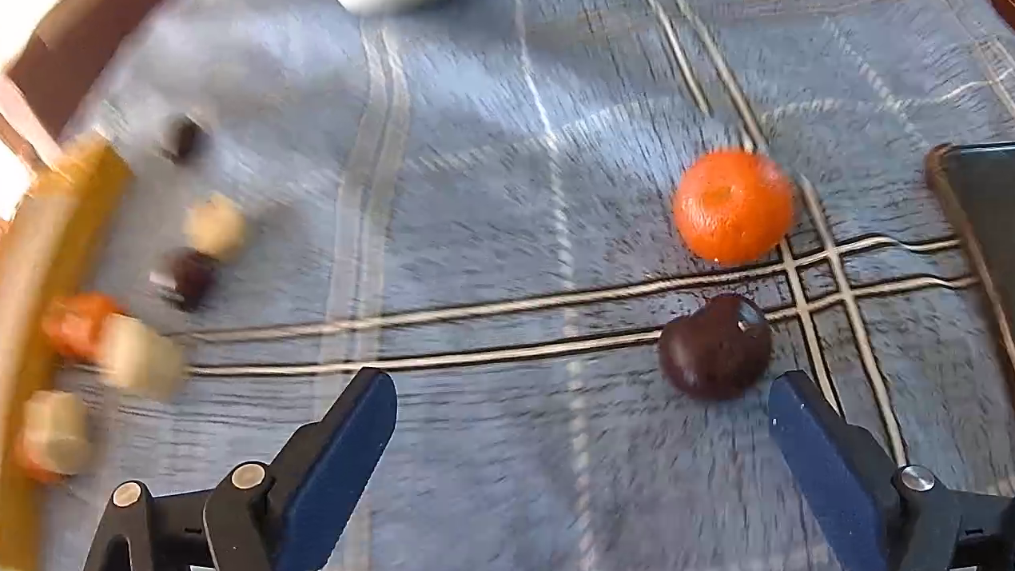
Input: Before the grasp: does the dark plum fit within a 4.9cm grip aperture? Reply YES or NO.
Output: YES
Input: Please determine how far apart the mandarin @ x=734, y=204 and the dark plum @ x=715, y=345 are. Use cm. Leave out the unit.
Output: 4.0
